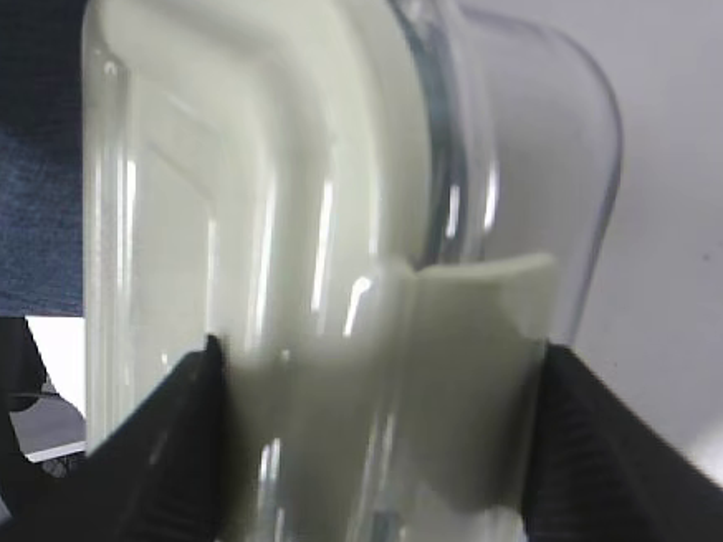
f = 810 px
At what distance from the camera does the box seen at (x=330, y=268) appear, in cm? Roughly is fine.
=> 10
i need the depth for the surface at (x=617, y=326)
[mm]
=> 140
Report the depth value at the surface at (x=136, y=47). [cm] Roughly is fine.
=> 13
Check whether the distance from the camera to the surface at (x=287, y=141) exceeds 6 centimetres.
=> yes
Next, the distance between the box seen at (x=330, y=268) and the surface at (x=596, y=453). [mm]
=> 36
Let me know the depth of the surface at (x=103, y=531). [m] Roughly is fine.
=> 0.07
